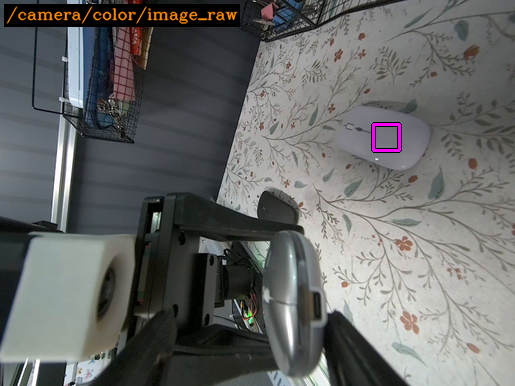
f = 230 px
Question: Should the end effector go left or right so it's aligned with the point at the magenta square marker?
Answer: right

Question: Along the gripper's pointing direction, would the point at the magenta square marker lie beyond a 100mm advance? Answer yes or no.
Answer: Yes

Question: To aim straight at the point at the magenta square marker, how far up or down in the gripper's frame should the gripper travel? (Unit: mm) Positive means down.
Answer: -25

